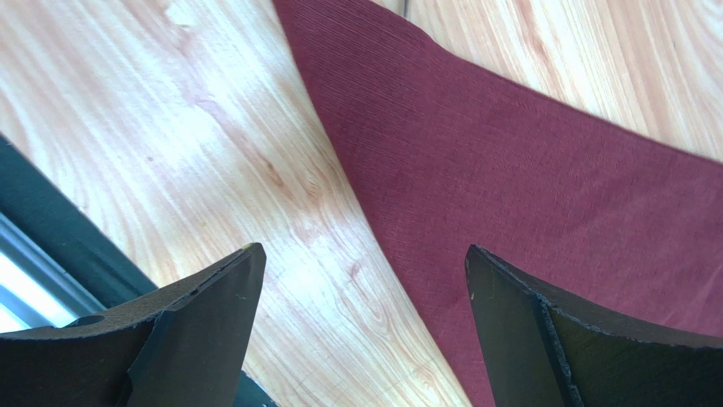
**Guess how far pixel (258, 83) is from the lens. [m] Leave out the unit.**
0.179

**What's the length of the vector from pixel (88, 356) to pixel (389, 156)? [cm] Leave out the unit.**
16.6

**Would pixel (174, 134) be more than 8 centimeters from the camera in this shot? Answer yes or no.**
Yes.

